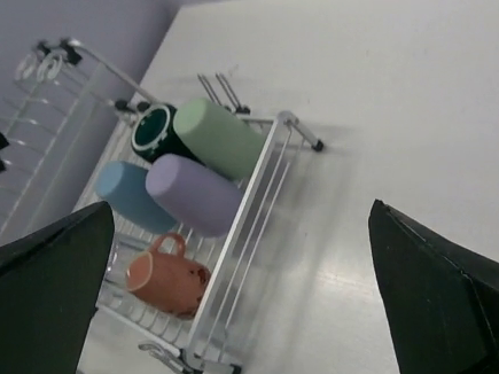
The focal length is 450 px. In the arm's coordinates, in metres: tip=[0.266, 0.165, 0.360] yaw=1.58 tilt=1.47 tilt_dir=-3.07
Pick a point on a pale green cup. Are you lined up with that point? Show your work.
Pale green cup: at (220, 140)
Going straight down, the gripper lands at: (469, 361)
Gap right in the image ≈ -0.198 m
Gap up in the image ≈ 0.244 m
Image right, in the arm's axes = (cos(yaw), sin(yaw)) = (cos(1.58), sin(1.58)) = (-0.009, 1.000)
Image up, in the arm's axes = (-sin(yaw), cos(yaw)) = (-1.000, -0.009)
Move = gap right × image right + gap up × image up = -0.198 × (-0.009, 1.000) + 0.244 × (-1.000, -0.009) = (-0.242, -0.200) m
Target = tip + move = (0.266, 0.165) + (-0.242, -0.200) = (0.024, -0.035) m
Distance to move = √((-0.242)² + (-0.200)²) = 0.314 m
Lined up (within 0.02 m)? 0.314 ≥ 0.02, so no
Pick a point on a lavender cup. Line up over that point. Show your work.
Lavender cup: at (203, 200)
Going straight down, the gripper lands at: (469, 361)
Gap right in the image ≈ -0.225 m
Gap up in the image ≈ 0.176 m
Image right, in the arm's axes = (cos(yaw), sin(yaw)) = (cos(1.58), sin(1.58)) = (-0.009, 1.000)
Image up, in the arm's axes = (-sin(yaw), cos(yaw)) = (-1.000, -0.009)
Move = gap right × image right + gap up × image up = -0.225 × (-0.009, 1.000) + 0.176 × (-1.000, -0.009) = (-0.174, -0.227) m
Target = tip + move = (0.266, 0.165) + (-0.174, -0.227) = (0.092, -0.062) m
Distance to move = √((-0.174)² + (-0.227)²) = 0.286 m
Lined up before moving (within 0.02 m)? 0.286 ≥ 0.02, so no
